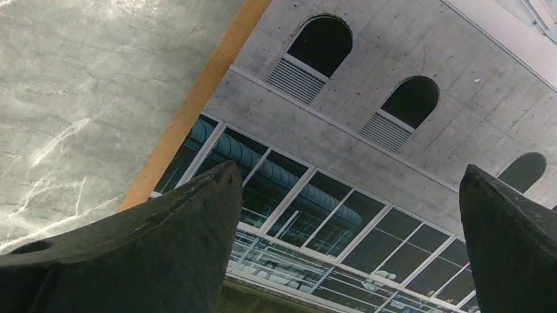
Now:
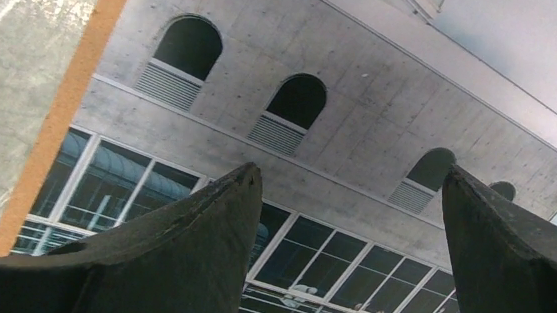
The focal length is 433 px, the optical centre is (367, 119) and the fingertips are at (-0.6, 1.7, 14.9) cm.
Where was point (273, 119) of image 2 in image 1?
[385, 117]
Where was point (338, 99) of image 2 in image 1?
[448, 102]
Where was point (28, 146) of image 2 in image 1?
[162, 129]
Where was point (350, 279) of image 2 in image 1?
[428, 268]
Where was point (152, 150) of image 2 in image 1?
[270, 139]
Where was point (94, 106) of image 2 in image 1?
[225, 96]
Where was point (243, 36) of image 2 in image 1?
[372, 37]
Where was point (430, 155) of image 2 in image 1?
[523, 159]
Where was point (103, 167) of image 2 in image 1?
[224, 152]
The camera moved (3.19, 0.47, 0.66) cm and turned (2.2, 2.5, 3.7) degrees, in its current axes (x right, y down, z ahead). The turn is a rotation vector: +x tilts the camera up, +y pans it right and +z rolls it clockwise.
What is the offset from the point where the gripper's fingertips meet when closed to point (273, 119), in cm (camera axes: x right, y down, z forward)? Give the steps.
Same point in image 1: (385, 117)
Lens distortion: small
Without the rotation = (385, 117) rotated by (-2.2, -2.5, -3.7) degrees = (366, 133)
Disparity in x = 366 - 273 = 93 px
Pixels from centre = 366 - 367 = -1 px
Depth = (focal length × move right - pixels from centre × move ahead) / disparity = (433 × 3.19 - (-1) × 0.66) / 93 = (1381.27 - (-0.66)) / 93 = 1381.93 / 93 = 14.9 cm
Right of the camera = (x - centre x) × depth / focal length = (273 - 367) × 14.9 / 433 = -3.2 cm
Down from the camera = (y - centre y) × depth / focal length = (119 - 119) × 14.9 / 433 = 0.0 cm
From the fingertips = (right, down, depth) - fingertips = (-3.2, 0.0, 14.9) - (-0.6, 1.7, 14.9) = (-2.6, -1.7, 0.0) cm
Would the fingertips close on that exact spot? maybe
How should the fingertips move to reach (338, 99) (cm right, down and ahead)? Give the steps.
Same point in image 1: (448, 102)
Lens distortion: small
Without the rotation = (448, 102) rotated by (-2.2, -2.5, -3.7) degrees = (428, 114)
Disparity in x = 428 - 338 = 90 px
Pixels from centre = 428 - 367 = 61 px
Depth = (focal length × move right - pixels from centre × move ahead) / disparity = (433 × 3.19 - 61 × 0.66) / 90 = (1381.27 - 40.26) / 90 = 1341.01 / 90 = 14.9 cm
Right of the camera = (x - centre x) × depth / focal length = (338 - 367) × 14.9 / 433 = -1.0 cm
Down from the camera = (y - centre y) × depth / focal length = (99 - 119) × 14.9 / 433 = -0.7 cm
From the fingertips = (right, down, depth) - fingertips = (-1.0, -0.7, 14.9) - (-0.6, 1.7, 14.9) = (-0.4, -2.4, 0.0) cm
Would the fingertips close on that exact spot? no
